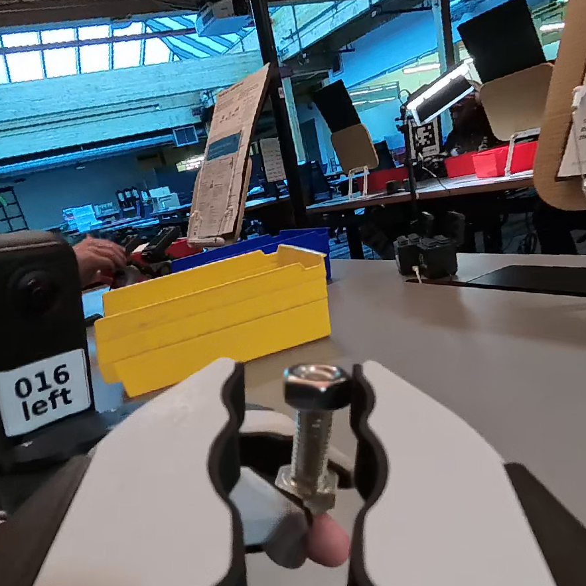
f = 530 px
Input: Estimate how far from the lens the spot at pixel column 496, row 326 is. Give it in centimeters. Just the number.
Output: 60
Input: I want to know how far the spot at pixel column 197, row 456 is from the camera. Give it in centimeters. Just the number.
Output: 9
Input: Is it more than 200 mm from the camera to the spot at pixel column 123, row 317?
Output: yes
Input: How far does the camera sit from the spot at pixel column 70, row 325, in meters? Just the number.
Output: 0.23
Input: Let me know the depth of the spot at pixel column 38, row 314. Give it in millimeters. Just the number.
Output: 224
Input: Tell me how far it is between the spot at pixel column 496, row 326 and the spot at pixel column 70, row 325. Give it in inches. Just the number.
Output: 19
